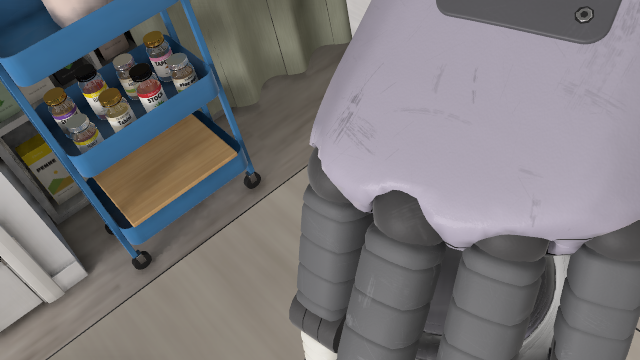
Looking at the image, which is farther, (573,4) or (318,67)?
(318,67)

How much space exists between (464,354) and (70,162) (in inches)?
55.38

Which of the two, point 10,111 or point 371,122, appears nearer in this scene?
point 371,122

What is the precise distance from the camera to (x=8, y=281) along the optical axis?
159.0cm

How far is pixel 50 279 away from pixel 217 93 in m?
0.705

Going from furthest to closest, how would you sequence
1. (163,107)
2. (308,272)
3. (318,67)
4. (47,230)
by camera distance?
(318,67)
(47,230)
(163,107)
(308,272)

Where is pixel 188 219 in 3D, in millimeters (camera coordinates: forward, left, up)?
(1818, 399, -120)

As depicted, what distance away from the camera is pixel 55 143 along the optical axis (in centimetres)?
134.2

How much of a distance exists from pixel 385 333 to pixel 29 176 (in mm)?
1977

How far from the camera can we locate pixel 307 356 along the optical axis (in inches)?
6.82

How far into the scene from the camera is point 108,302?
1.669 meters

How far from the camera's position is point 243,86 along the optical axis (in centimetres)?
199.6

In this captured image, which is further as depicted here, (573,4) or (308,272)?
(308,272)

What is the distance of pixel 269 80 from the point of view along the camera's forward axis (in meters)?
2.192

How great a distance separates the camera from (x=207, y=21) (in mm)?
1805

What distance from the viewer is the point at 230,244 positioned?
760 mm

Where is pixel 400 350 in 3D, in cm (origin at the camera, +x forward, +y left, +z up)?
(13.2, -1.8, -3.8)

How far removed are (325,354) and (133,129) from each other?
1.335m

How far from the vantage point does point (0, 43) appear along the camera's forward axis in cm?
133.2

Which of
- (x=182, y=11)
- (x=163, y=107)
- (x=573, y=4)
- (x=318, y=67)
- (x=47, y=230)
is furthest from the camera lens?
(x=318, y=67)

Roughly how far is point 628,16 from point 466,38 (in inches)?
1.12

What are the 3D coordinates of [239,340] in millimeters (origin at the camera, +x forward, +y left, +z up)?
(669, 90, -179)

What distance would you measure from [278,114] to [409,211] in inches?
77.13
